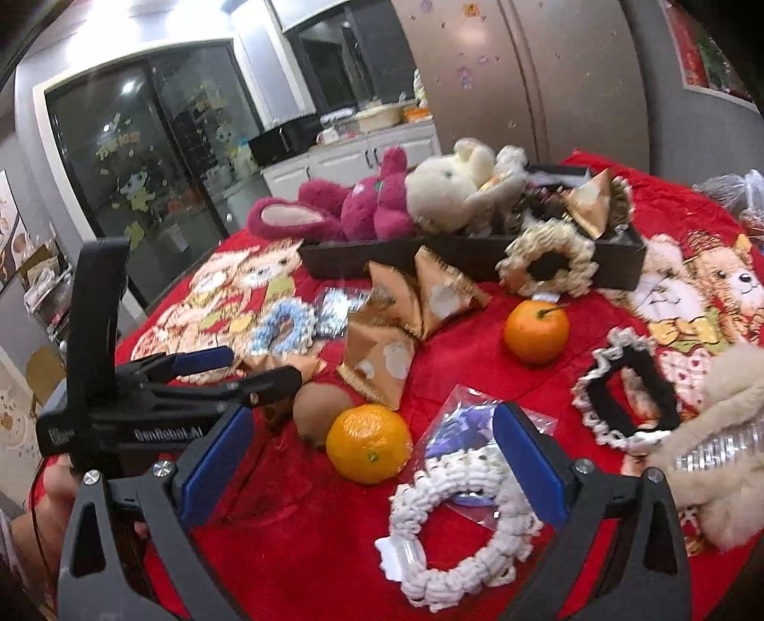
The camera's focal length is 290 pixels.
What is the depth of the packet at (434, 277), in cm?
19.5
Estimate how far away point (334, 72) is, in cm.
158.5
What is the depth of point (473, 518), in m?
0.102
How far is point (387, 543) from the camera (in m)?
0.098
